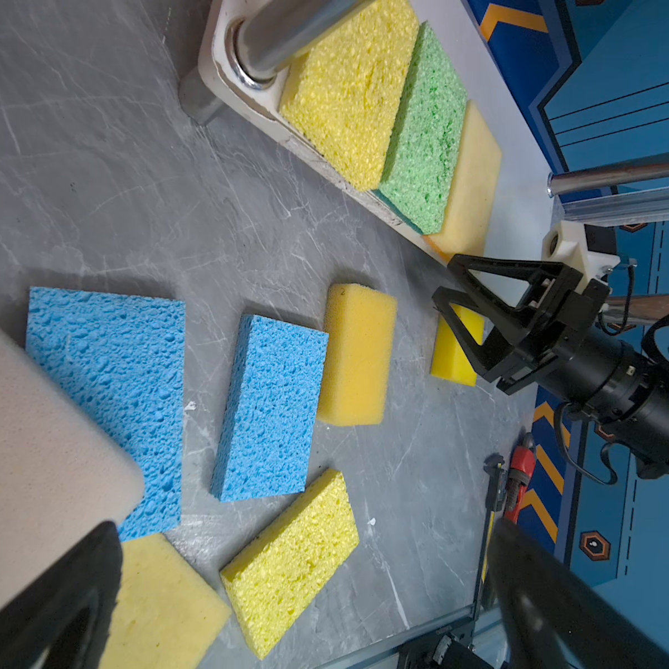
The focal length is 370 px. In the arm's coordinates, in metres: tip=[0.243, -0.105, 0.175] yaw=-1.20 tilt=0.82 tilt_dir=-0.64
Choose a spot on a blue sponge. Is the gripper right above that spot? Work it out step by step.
Blue sponge: pixel (269, 419)
Where the gripper would land: (122, 419)
Gap right in the picture: about 0.101 m
Gap up in the picture: about -0.022 m
Picture right, in the arm's axes = (cos(yaw), sin(yaw)) = (cos(-1.20), sin(-1.20)) = (0.362, -0.932)
Picture up, in the arm's axes = (-sin(yaw), cos(yaw)) = (0.932, 0.362)
Move = gap right * picture right + gap up * picture up = 0.101 * (0.362, -0.932) + (-0.022) * (0.932, 0.362) = (0.016, -0.102) m
Goal = tip + move = (0.243, -0.105) + (0.016, -0.102) = (0.259, -0.207) m
Length of the move = sqrt(0.016^2 + (-0.102)^2) = 0.103 m
Lined up (within 0.02 m)? 0.103 >= 0.02, so no
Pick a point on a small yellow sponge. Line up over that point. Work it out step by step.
Small yellow sponge: pixel (284, 567)
Where the gripper would land: (122, 419)
Gap right in the picture: about 0.115 m
Gap up in the picture: about -0.135 m
Picture right, in the arm's axes = (cos(yaw), sin(yaw)) = (cos(-1.20), sin(-1.20)) = (0.362, -0.932)
Picture up, in the arm's axes = (-sin(yaw), cos(yaw)) = (0.932, 0.362)
Move = gap right * picture right + gap up * picture up = 0.115 * (0.362, -0.932) + (-0.135) * (0.932, 0.362) = (-0.084, -0.156) m
Goal = tip + move = (0.243, -0.105) + (-0.084, -0.156) = (0.159, -0.261) m
Length of the move = sqrt((-0.084)^2 + (-0.156)^2) = 0.177 m
Lined up before moving (within 0.02 m)? 0.177 >= 0.02, so no
